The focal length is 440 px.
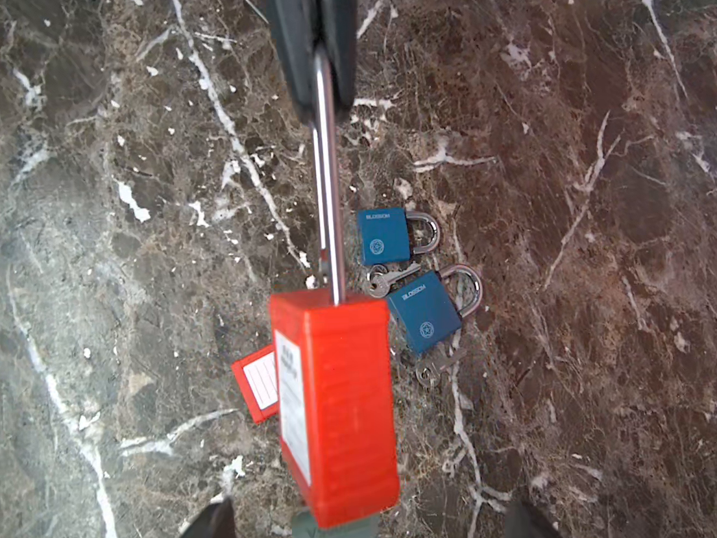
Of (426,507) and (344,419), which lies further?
(426,507)

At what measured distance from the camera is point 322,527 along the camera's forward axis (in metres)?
0.096

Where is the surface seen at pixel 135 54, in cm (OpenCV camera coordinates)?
(-16.2, -14.6, 32.3)

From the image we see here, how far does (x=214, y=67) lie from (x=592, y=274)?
333mm

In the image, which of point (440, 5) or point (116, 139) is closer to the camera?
point (116, 139)

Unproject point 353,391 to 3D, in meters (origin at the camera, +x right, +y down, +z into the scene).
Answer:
(-0.001, 0.025, 0.095)

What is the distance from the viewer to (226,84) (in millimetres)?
330

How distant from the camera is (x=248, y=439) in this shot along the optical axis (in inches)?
11.28

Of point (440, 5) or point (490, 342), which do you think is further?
point (440, 5)

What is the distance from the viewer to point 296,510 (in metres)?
0.283

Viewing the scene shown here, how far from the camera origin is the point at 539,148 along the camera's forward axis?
36.9 cm

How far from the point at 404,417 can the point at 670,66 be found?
39.5 cm

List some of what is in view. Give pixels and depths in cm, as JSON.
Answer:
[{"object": "red padlock", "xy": [333, 405], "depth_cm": 9.4}, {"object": "marble table", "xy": [623, 210], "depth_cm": 37.2}]

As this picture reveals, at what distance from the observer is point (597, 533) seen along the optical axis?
1.033ft

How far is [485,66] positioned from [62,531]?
43.3 centimetres

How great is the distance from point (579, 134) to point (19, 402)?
45.3 centimetres

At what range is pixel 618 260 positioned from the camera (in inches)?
14.24

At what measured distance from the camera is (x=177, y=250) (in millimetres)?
301
